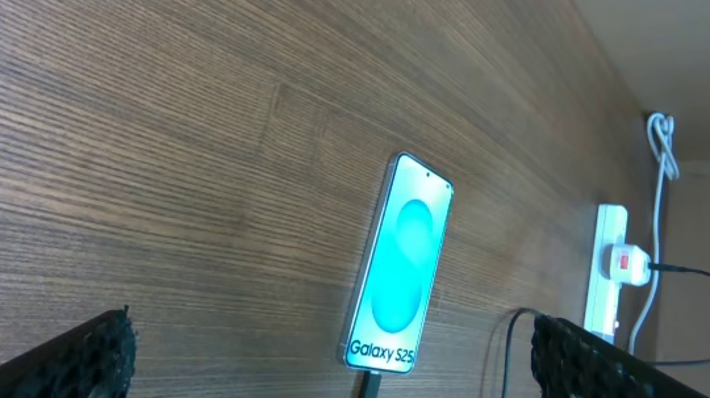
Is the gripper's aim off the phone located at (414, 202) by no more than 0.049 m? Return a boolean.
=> False
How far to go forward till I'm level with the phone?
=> 0.197 m.
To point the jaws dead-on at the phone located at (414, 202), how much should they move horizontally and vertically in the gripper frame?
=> 0.052 m to the right / 0.072 m down.
